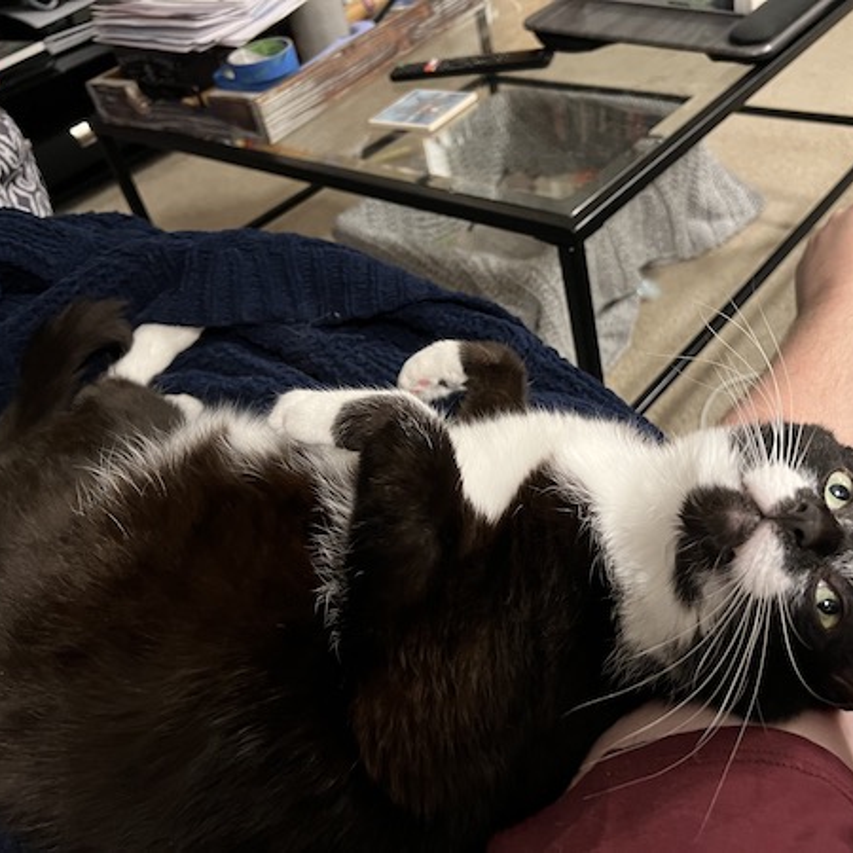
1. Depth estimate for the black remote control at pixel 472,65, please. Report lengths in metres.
1.24 meters
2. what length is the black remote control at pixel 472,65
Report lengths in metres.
0.16 meters
